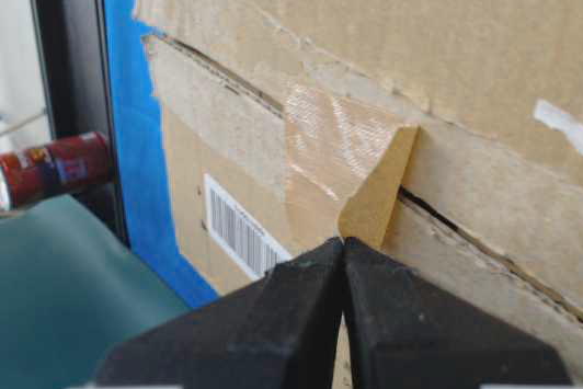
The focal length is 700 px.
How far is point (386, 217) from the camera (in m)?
0.162
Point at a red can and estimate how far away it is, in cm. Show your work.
Location: (48, 168)
Opposite edges: (47, 144), (58, 194)
Span in pixels = sqrt((58 - 47)^2 + (194 - 144)^2) = 51 px
True span ≈ 4.4 cm
Distance from the camera = focal length * true span / span in pixels = 700 * 4.4 / 51 = 60.4 cm
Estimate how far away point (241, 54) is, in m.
0.197
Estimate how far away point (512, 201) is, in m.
0.133
